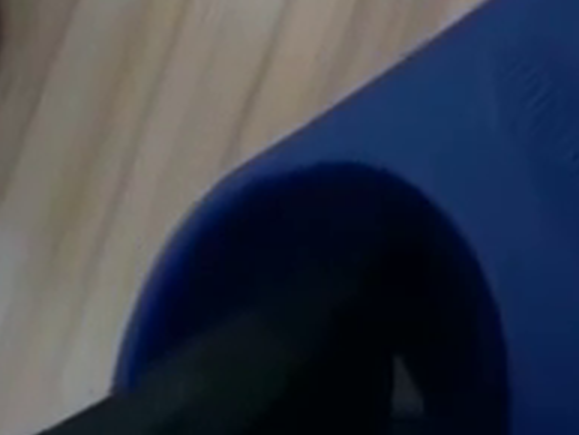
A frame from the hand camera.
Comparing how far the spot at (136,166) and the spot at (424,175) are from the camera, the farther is the spot at (136,166).
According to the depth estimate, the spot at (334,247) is 97 millimeters from the camera.
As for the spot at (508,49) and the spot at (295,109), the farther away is the spot at (295,109).
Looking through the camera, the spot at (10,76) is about 318 millimeters away.
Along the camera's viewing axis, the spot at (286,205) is 94 millimeters out.
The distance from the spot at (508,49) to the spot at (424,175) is 13 millimeters.
